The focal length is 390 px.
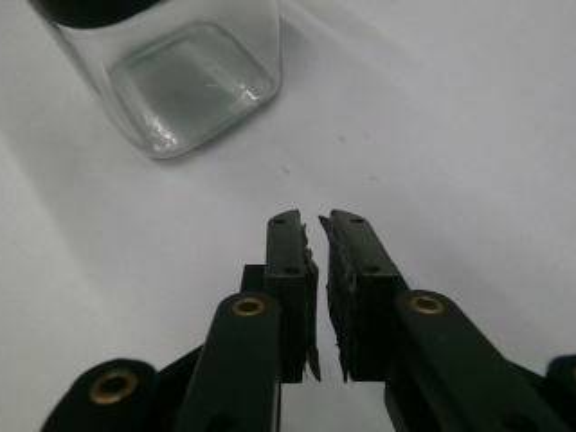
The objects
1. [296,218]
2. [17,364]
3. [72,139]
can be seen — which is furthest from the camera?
[72,139]

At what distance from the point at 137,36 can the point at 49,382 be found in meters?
0.162

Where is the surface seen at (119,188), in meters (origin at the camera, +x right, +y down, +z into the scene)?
(-0.069, -0.011, 0.159)

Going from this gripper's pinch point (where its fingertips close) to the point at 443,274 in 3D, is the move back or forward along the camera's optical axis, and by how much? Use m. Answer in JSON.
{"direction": "forward", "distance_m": 0.026}

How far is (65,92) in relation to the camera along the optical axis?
0.596ft

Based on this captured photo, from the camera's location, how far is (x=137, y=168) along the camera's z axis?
0.532 ft

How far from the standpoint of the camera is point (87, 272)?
14.3 cm

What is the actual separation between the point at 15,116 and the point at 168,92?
7.1 centimetres

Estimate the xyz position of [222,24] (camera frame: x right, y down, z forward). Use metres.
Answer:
(-0.033, -0.097, 0.197)

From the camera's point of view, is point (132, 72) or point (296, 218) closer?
point (296, 218)

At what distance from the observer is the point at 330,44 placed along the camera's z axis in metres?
0.188

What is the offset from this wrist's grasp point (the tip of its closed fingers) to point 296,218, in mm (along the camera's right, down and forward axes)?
(-5, -6, -14)

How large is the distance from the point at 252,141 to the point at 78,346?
101 millimetres

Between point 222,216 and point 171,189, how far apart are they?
25mm

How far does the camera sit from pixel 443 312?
0.218 ft

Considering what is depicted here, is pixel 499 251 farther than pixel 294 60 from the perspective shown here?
No

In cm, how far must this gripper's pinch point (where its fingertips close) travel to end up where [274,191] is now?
4.7

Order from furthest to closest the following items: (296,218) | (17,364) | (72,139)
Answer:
(72,139), (17,364), (296,218)

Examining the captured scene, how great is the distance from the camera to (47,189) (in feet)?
0.522

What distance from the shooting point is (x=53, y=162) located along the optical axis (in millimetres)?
165

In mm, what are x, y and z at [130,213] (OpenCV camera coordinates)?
(-62, -1, 153)

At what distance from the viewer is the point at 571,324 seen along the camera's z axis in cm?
12.9

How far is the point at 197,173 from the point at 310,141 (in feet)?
0.160

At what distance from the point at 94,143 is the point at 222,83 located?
0.205 ft

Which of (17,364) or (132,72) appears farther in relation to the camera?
(132,72)

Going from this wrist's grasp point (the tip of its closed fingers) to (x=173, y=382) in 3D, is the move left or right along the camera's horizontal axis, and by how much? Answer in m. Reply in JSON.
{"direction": "left", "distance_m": 0.025}

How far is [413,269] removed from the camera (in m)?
0.140
